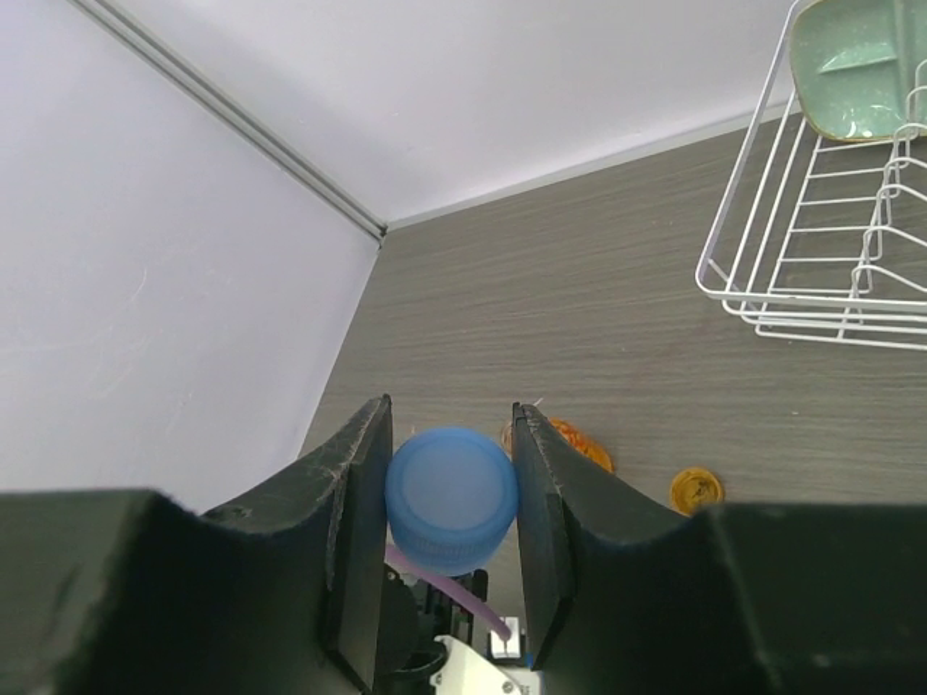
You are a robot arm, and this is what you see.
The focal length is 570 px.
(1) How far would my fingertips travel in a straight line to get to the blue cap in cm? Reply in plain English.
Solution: Distance from the claw tips to the blue cap is estimated at 2.8 centimeters.
